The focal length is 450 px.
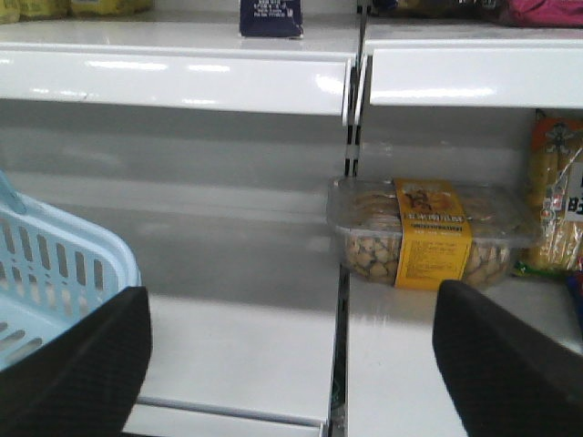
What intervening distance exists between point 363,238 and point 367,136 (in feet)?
0.557

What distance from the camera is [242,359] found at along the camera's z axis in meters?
0.452

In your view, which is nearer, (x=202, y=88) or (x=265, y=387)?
(x=202, y=88)

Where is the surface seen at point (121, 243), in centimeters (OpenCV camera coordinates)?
(-13.1, 3.1, 35.0)

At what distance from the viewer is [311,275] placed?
0.582 meters

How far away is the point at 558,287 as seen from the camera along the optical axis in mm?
556

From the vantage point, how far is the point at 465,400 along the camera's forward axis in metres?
0.104

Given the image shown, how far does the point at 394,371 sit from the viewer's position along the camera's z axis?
0.436m

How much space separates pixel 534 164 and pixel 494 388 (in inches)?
21.47

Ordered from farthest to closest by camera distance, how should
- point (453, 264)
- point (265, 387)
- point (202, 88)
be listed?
point (453, 264) > point (265, 387) > point (202, 88)

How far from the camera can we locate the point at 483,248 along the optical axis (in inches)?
19.57

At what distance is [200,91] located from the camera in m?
0.267

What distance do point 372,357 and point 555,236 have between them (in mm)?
283

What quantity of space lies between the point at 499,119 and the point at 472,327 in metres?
0.556

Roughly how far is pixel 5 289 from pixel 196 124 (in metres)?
0.318

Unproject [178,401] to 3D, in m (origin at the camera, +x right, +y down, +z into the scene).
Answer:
(-0.101, 0.178, 0.407)

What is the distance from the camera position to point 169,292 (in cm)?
54.9

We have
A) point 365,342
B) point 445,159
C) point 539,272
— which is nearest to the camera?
point 365,342

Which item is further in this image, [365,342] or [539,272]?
[539,272]

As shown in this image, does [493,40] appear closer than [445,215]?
Yes

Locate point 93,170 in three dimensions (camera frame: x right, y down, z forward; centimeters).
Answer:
(-31.6, -5.3, 72.3)

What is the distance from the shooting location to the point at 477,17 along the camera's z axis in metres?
0.447

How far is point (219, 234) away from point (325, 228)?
0.162 meters
